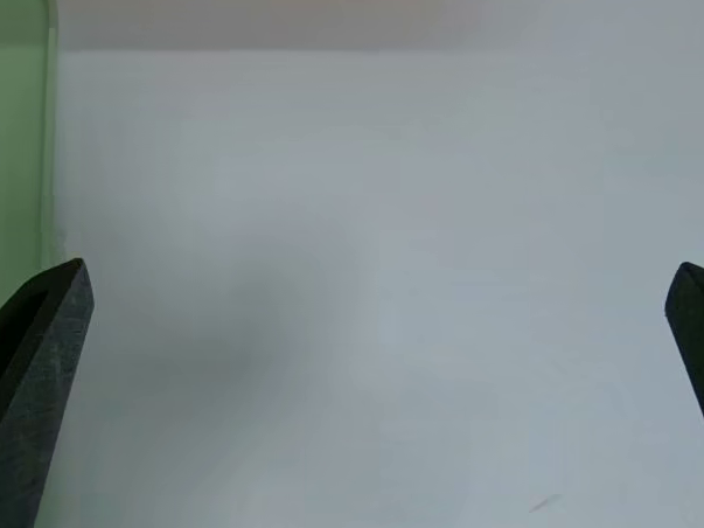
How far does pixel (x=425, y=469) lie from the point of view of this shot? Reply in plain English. Its depth is about 30.8 centimetres.
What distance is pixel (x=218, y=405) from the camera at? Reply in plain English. It's roughly 30.5 centimetres from the lens.
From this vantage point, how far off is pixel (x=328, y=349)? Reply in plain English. It's about 31.8 centimetres away.
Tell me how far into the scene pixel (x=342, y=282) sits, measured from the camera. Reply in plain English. Close to 32.7 centimetres.
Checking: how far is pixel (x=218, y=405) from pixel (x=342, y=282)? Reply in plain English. Around 7.4 centimetres.
